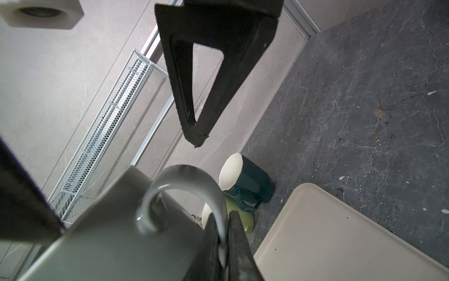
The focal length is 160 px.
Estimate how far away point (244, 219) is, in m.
0.352
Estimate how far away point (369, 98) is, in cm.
28.6
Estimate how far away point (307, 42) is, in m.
0.556
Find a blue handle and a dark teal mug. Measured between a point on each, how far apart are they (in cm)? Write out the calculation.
Blue handle: pixel (242, 205), depth ≈ 29.5 cm
Dark teal mug: pixel (245, 182), depth ≈ 31.8 cm
Gap in the image plane ≈ 3.6 cm
Depth gap = 31.8 - 29.5 = 2.3 cm
Straight-line distance = √(gap in the image plane² + depth gap²) = √(3.6² + 2.3²) = 4.3 cm
